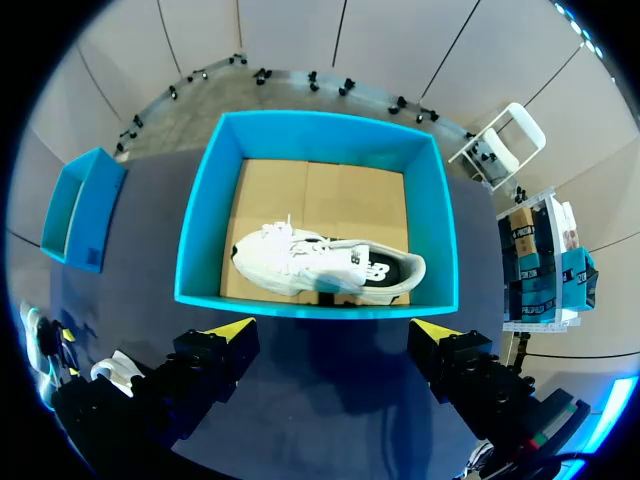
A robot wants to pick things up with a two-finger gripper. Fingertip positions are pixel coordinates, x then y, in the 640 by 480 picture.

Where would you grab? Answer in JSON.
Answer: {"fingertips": [[334, 294], [344, 238]]}

